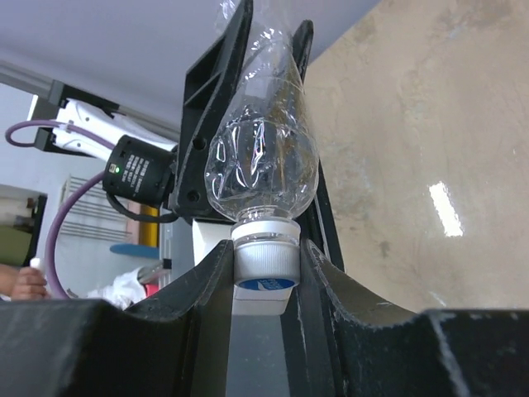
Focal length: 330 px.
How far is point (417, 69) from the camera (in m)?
0.465
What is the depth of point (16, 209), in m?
1.919
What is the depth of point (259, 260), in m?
0.129
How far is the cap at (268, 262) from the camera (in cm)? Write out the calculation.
Physical size ≈ 2.9 cm
Edge pixels: (265, 220), (270, 289)
Size in pixels = sqrt((270 - 265)^2 + (289 - 220)^2) = 69 px
Depth = focal length * physical size / size in pixels = 330 * 2.9 / 69 = 13.9 cm
